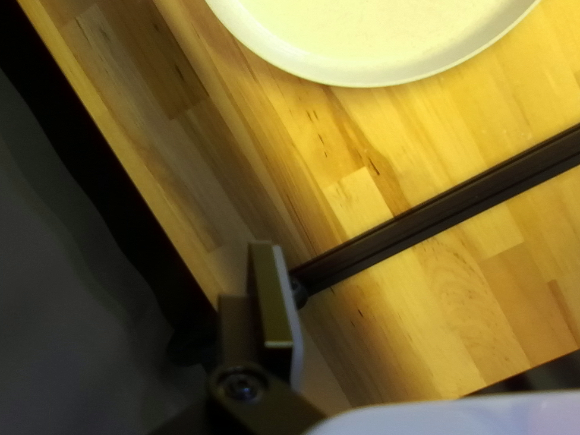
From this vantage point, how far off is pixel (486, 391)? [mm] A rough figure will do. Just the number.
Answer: 512
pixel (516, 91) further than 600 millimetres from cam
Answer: Nope.
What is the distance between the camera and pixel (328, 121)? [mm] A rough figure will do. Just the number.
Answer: 461
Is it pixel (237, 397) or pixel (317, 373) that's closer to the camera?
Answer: pixel (237, 397)
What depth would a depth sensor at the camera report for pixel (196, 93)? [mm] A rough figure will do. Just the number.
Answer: 456
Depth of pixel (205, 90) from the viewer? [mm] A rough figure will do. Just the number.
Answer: 456
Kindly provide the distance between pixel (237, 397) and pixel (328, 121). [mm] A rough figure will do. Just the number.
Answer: 375
